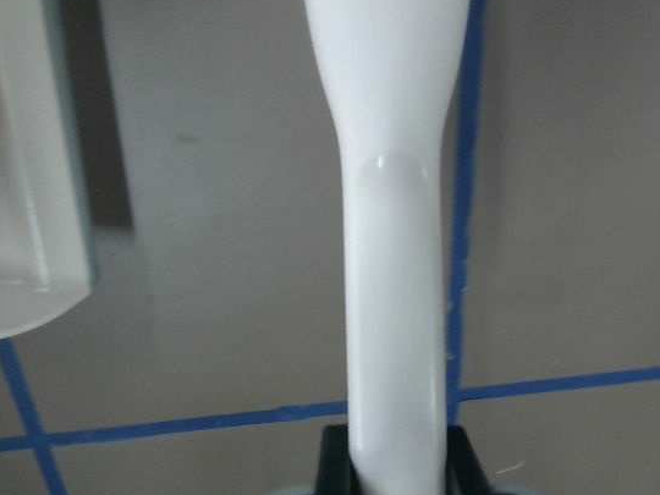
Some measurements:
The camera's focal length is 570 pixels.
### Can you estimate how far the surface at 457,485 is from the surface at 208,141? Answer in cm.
18.9 centimeters.

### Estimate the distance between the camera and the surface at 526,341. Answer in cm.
32.0 centimeters.

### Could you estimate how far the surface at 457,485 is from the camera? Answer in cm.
12.6 centimeters.

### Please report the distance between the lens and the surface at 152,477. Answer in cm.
34.4 centimeters.

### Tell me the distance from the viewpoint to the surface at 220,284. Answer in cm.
29.2 centimeters.

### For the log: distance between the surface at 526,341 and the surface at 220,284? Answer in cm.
17.4 centimeters.

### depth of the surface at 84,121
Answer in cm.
25.4 centimeters.

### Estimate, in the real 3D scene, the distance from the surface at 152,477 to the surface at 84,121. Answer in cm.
21.4 centimeters.

